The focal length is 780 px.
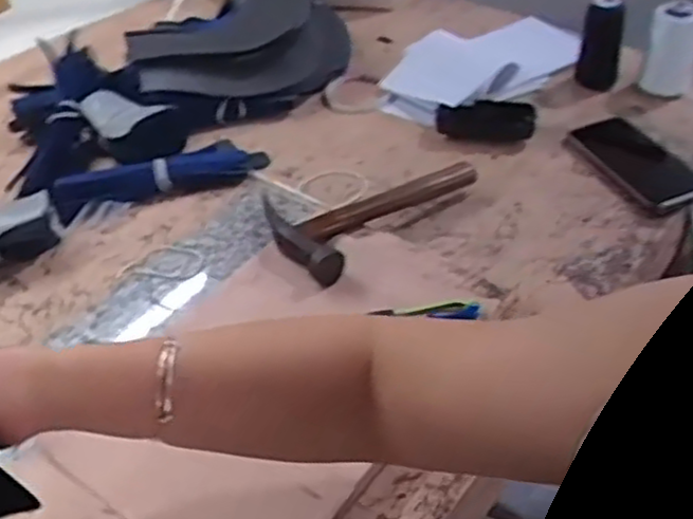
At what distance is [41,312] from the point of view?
0.71 m

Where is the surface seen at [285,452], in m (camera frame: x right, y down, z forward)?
(-0.037, 0.118, 0.475)

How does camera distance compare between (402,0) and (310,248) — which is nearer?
(310,248)

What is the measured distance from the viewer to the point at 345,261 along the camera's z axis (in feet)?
2.31

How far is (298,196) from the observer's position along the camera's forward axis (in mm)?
799

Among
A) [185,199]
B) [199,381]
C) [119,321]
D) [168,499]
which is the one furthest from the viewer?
[185,199]

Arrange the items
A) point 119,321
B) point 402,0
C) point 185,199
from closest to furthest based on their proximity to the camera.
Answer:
point 119,321, point 185,199, point 402,0

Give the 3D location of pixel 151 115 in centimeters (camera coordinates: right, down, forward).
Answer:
(-21.0, -15.5, 84.5)

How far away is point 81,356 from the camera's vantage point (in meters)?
0.43

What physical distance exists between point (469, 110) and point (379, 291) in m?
0.31

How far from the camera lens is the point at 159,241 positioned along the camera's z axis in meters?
0.78

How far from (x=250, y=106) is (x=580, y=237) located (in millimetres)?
409

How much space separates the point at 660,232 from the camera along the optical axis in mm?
751

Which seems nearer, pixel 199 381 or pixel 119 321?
pixel 199 381

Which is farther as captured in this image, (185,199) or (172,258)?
(185,199)

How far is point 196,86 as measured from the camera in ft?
2.93

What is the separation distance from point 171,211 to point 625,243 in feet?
1.47

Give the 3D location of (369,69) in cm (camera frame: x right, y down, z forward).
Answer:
(3.0, -24.8, 102.1)

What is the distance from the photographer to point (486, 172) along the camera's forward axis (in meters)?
0.82

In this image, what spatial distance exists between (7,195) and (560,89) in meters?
0.64

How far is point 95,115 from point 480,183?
42.6 cm

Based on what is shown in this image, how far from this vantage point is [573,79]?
0.96 m

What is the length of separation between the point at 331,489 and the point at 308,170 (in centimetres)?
40.7
